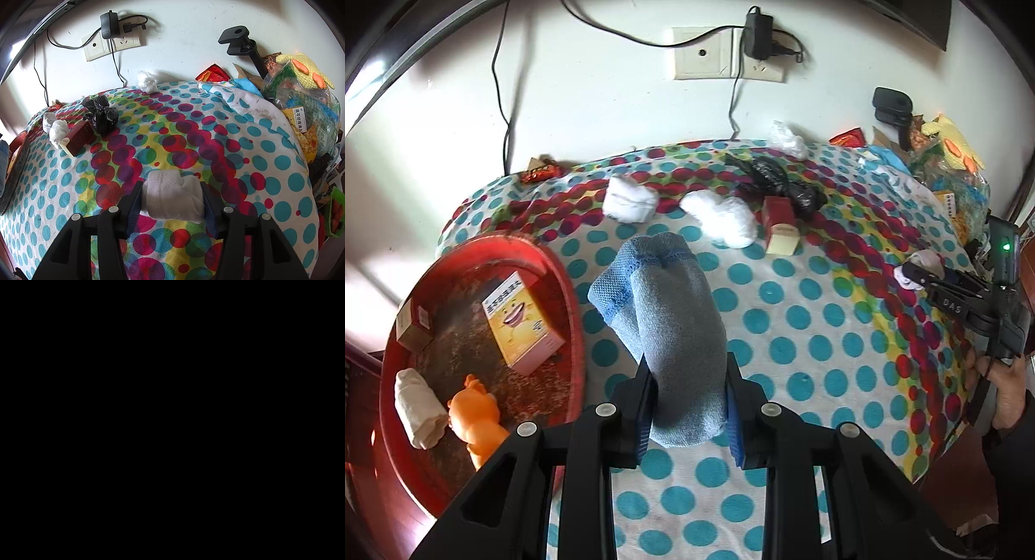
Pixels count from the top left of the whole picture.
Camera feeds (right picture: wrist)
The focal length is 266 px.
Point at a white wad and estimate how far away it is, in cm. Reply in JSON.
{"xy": [725, 217], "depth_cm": 24.1}
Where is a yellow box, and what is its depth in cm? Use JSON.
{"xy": [522, 317], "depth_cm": 19.6}
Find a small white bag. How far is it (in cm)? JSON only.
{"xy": [787, 140], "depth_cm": 34.7}
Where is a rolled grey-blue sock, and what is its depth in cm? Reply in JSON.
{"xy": [664, 314], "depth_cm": 10.6}
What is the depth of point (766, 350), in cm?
21.2
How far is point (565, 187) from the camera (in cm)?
33.9
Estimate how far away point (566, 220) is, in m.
0.298
